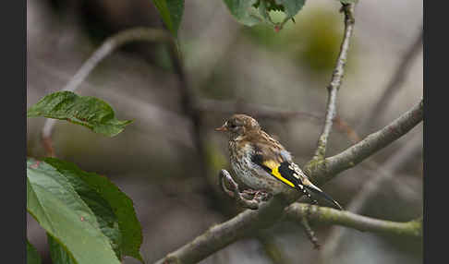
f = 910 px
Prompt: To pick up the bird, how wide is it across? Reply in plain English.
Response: 1.8in, roughly.

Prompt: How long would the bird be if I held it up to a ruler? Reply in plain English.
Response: Estimated 4.6in.

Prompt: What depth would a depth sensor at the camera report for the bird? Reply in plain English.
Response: 29.0in from the camera.

